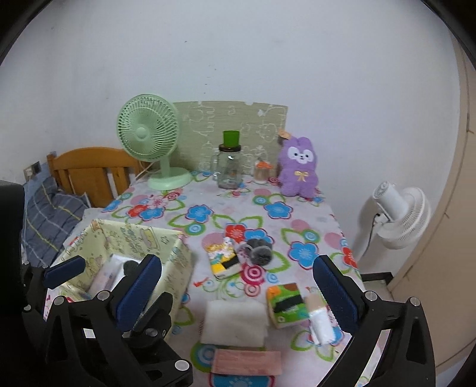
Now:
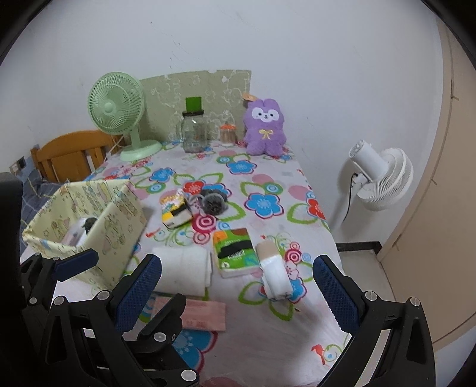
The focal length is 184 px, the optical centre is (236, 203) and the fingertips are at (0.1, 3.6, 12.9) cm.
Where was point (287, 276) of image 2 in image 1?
[330, 325]
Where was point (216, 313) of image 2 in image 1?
[273, 361]
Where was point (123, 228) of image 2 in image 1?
[177, 284]
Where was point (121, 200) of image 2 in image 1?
[177, 256]
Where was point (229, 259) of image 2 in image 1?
[284, 314]
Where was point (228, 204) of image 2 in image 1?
[273, 254]
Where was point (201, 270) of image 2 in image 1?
[260, 325]
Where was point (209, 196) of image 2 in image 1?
[260, 249]
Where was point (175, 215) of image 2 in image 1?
[227, 268]
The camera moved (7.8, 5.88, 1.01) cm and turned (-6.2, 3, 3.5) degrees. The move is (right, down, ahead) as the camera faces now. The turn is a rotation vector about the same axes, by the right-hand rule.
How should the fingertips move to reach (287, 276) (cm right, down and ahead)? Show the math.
In image 1: (330, 325)
Lens distortion: too large to triangulate
Estimated depth ≈ 22.8 cm
Right of the camera ≈ 6.9 cm
Down from the camera ≈ 9.9 cm
Offset = (right, down, depth) − fingertips = (6.9, 9.9, 22.8) − (0.1, 3.6, 12.9) = (6.8, 6.3, 9.9) cm
Is that point where the fingertips would close? no
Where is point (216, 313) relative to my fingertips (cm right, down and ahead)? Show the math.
In image 1: (273, 361)
Lens distortion: too large to triangulate
Estimated depth ≈ 19.3 cm
Right of the camera ≈ -2.4 cm
Down from the camera ≈ 13.3 cm
Offset = (right, down, depth) − fingertips = (-2.4, 13.3, 19.3) − (0.1, 3.6, 12.9) = (-2.5, 9.7, 6.4) cm
Is that point where the fingertips would close? no
